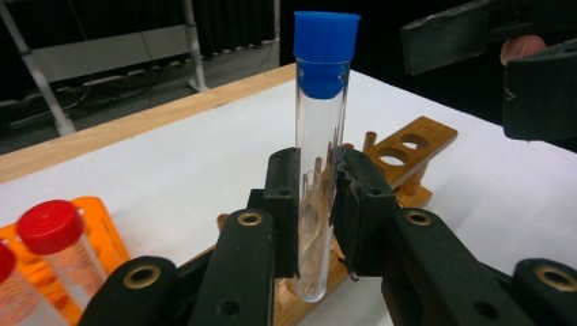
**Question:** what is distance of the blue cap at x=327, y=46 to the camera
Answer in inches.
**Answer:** About 2.4 inches.

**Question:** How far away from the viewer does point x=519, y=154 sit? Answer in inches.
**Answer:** About 14.7 inches.

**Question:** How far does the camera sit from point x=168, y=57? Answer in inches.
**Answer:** About 80.4 inches.

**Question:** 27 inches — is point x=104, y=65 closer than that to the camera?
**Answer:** No.

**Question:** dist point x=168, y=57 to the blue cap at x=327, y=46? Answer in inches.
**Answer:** About 89.2 inches.

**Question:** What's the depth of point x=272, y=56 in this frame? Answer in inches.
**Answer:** About 91.9 inches.

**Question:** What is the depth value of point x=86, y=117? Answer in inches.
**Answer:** About 60.9 inches.

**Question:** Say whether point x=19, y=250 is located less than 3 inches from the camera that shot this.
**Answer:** No.

